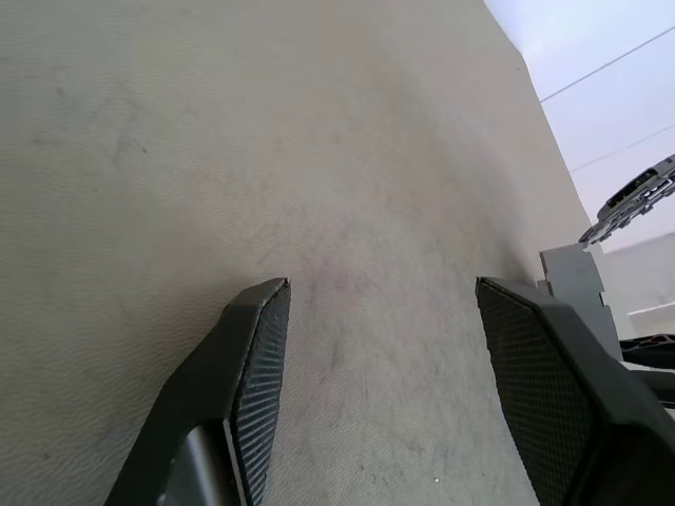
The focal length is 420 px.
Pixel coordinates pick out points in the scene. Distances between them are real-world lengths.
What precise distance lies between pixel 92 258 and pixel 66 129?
0.029 metres

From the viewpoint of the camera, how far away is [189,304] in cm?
9.0

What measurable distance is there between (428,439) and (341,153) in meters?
0.105

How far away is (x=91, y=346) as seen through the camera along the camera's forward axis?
0.073 metres

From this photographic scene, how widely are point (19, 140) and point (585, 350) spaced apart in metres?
0.107

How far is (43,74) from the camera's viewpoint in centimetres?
8.6

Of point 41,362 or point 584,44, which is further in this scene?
point 584,44

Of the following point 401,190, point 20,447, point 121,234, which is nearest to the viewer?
point 20,447

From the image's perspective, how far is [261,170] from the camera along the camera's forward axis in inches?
4.80

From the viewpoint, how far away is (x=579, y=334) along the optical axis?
0.068m

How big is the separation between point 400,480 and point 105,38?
0.139 meters

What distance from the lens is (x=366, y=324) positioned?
0.432 ft

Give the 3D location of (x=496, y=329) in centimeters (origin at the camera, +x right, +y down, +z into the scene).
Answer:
(4.0, 1.9, 10.1)

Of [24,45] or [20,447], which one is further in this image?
[24,45]

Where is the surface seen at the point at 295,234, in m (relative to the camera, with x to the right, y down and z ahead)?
(-0.011, -0.005, 0.123)

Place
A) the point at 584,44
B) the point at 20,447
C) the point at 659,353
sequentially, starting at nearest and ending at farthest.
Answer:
1. the point at 20,447
2. the point at 659,353
3. the point at 584,44

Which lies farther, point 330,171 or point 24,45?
point 330,171

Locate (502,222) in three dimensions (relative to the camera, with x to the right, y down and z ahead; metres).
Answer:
(0.113, -0.019, 0.275)

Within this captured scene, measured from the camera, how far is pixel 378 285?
14.4cm

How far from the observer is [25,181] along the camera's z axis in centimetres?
7.6

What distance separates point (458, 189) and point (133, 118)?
0.182 metres

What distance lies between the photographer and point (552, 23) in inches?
24.65

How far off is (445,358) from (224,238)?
10.1cm
